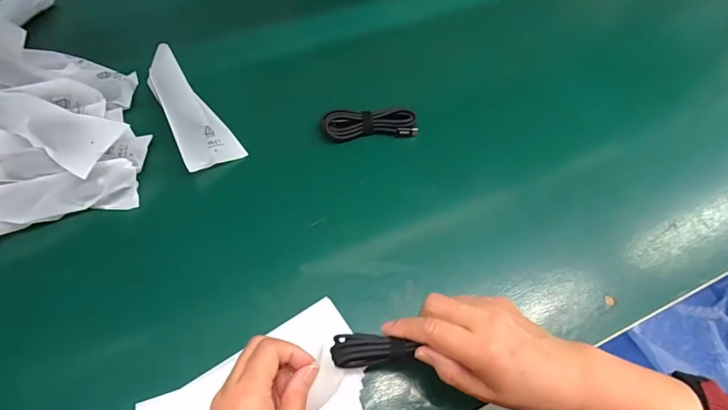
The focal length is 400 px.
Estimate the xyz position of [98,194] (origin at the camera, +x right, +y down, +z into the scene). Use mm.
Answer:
(-260, -11, 396)

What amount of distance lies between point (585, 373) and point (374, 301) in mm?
178

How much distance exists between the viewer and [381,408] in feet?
1.11

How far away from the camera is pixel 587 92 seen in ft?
2.31

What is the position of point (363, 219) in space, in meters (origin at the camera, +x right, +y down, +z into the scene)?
(0.000, 0.015, 0.422)

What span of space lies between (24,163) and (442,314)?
1.323 feet

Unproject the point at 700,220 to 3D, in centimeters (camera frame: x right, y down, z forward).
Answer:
(38.2, 1.7, 45.8)

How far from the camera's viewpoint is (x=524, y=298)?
400 millimetres

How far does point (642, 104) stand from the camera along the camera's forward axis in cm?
64.0

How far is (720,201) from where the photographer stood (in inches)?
18.63

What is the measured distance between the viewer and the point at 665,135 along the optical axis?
2.010 feet

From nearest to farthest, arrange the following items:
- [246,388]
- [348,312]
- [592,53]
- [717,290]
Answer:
[246,388], [348,312], [592,53], [717,290]

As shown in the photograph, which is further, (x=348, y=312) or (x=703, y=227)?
(x=703, y=227)

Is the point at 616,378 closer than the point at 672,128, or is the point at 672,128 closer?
the point at 616,378

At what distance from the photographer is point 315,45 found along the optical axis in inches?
27.02

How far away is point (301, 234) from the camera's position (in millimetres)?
409

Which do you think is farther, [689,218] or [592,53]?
[592,53]

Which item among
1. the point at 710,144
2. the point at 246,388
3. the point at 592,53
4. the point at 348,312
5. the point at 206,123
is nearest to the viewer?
the point at 246,388

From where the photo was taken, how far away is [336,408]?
334 mm

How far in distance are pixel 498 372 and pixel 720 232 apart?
1.192ft

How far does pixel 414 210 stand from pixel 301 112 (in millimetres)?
344

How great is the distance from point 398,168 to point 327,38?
339 mm

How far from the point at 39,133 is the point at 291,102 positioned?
369 millimetres
